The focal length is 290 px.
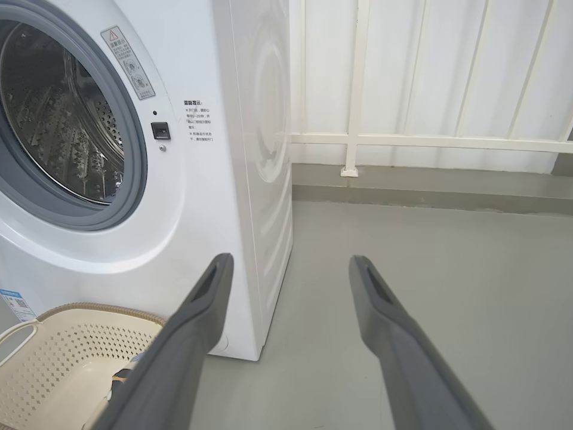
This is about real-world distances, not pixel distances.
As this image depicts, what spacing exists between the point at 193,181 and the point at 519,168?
128.8cm

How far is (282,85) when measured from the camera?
0.542m

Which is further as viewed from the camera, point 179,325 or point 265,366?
point 265,366

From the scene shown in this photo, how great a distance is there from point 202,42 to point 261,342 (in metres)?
0.493

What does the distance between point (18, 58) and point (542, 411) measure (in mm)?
1006

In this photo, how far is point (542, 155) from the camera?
1096 mm

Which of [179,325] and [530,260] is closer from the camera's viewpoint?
[179,325]

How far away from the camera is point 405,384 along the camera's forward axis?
64mm

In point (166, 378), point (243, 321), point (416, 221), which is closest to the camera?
point (166, 378)

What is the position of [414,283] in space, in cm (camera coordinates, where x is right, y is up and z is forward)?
(31.6, -17.0, 73.4)

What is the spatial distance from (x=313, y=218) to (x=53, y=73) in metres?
0.775

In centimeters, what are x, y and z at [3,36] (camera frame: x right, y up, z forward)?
(-39.1, 24.7, 37.8)

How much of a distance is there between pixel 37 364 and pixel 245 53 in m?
0.613

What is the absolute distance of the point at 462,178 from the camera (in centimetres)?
111.3

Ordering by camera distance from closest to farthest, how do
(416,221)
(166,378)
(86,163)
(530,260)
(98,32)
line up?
1. (166,378)
2. (98,32)
3. (86,163)
4. (530,260)
5. (416,221)

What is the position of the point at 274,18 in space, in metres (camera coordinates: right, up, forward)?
(-0.019, 0.307, 0.453)

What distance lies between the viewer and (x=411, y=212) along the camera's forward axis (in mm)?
1039

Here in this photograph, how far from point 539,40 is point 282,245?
97.9 centimetres

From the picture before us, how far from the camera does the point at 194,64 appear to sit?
0.296m

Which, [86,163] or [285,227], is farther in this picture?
[285,227]

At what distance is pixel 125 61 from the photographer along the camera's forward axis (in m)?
0.322

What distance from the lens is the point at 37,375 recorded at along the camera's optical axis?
1.607 feet

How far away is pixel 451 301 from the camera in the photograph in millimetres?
677
